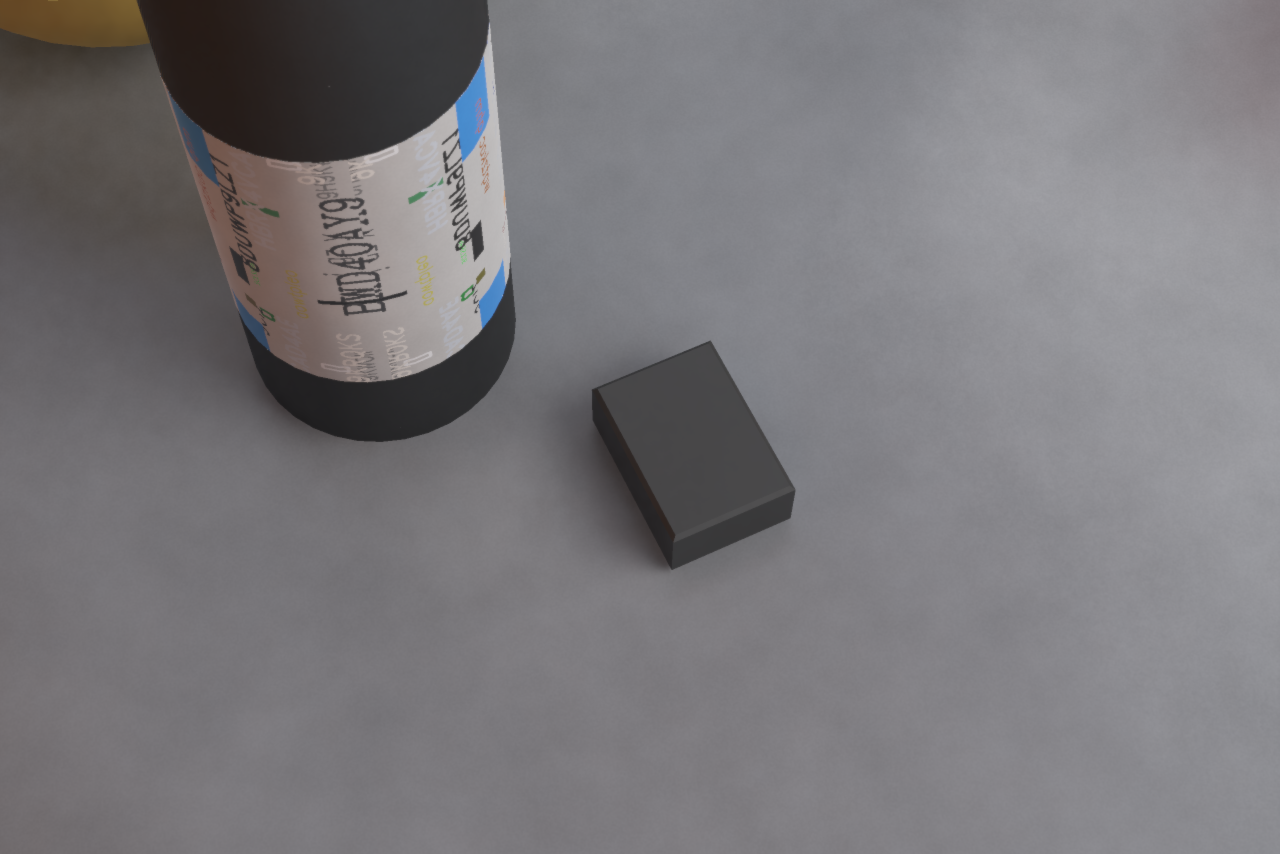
**Question:** What's the depth of the point at (216, 582) in this frame? (Unit: cm)
**Answer:** 62.4 cm.

**Question:** I need the actual distance from the block at (692, 454) to the point at (234, 333), not the on-screen one. (Unit: cm)
**Answer:** 16.2 cm.

**Question:** Estimate the distance that separates the point at (943, 544) and the point at (719, 530). (Unit: cm)
**Answer:** 7.3 cm.

